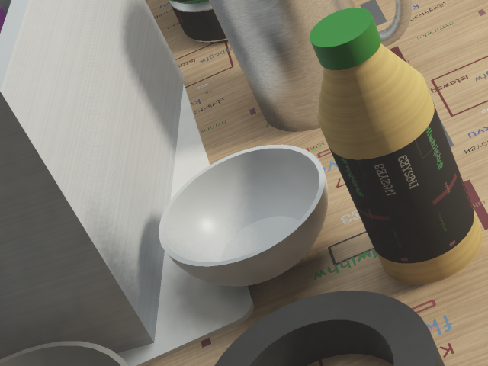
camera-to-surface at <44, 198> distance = 627 mm
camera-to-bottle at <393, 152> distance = 594 mm
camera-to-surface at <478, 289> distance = 625 mm
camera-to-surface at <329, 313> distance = 616 mm
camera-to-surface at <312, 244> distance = 671 mm
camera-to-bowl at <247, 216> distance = 726 mm
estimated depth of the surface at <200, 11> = 896 mm
